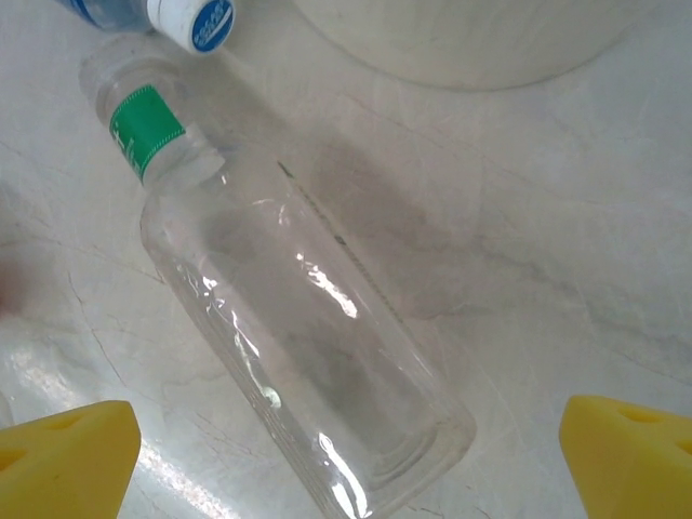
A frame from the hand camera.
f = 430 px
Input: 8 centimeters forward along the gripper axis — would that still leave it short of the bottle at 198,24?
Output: yes
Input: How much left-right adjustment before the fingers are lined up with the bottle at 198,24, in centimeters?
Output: left by 6.1
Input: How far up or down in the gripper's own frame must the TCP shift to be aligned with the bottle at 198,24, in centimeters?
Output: up by 8.3
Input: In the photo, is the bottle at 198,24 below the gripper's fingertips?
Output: no
